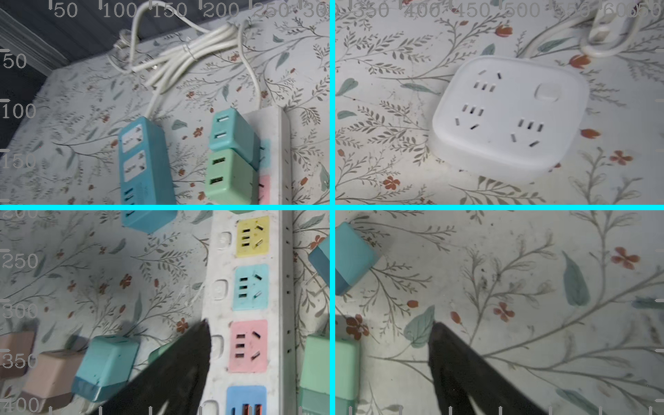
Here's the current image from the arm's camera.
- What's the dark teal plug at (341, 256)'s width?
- 4.5 centimeters.
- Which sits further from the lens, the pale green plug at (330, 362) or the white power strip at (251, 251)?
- The white power strip.
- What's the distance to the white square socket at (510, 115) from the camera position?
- 18.9 centimeters.
